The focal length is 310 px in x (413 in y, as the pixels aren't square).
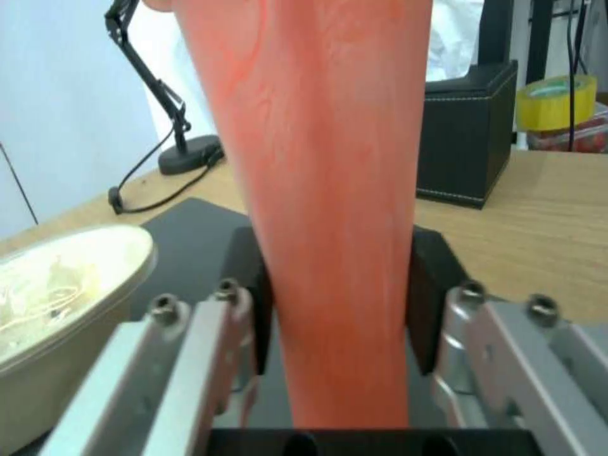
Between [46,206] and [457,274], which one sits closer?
[457,274]

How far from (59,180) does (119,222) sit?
0.58m

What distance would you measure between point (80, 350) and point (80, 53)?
3.239 feet

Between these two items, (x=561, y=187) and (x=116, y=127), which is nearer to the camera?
(x=561, y=187)

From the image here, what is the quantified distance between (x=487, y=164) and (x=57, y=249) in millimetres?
413

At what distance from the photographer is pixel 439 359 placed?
94mm

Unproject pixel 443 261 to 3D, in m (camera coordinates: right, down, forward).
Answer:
(0.047, 0.009, 0.103)

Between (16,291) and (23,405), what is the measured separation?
0.11m

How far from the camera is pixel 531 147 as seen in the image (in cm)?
58.0

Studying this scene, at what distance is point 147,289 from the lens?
324 millimetres

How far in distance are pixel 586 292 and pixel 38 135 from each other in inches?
46.19

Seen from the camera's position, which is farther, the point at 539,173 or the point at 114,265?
the point at 539,173

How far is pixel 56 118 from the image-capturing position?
88.3 cm

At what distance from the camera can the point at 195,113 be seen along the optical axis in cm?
88.5

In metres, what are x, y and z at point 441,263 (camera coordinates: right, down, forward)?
(0.046, 0.009, 0.102)

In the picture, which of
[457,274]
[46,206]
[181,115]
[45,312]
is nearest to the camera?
[457,274]

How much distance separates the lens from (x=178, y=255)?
37.5 cm

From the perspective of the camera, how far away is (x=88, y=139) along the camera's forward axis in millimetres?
943

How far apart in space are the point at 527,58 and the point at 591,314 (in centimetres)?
90.7

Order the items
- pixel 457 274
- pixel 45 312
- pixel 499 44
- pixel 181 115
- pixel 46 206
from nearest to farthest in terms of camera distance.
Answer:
pixel 457 274
pixel 45 312
pixel 499 44
pixel 181 115
pixel 46 206

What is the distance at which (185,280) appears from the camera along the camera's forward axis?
1.080 feet

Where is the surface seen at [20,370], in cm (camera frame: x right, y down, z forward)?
(-15.7, 5.9, 16.9)

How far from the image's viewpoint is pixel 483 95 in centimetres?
29.2
